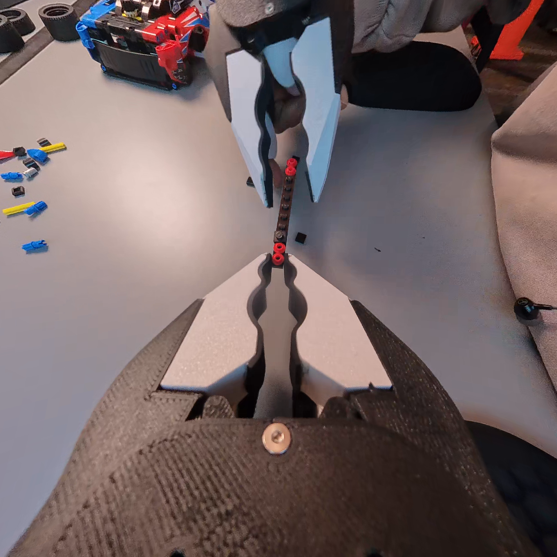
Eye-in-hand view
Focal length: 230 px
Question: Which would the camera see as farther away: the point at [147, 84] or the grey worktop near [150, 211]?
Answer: The point at [147, 84]

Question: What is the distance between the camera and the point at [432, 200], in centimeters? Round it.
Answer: 22 cm

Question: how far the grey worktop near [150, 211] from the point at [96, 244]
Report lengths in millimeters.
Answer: 51 mm

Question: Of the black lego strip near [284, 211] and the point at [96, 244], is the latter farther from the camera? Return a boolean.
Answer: True

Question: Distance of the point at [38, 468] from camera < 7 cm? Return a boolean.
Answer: False

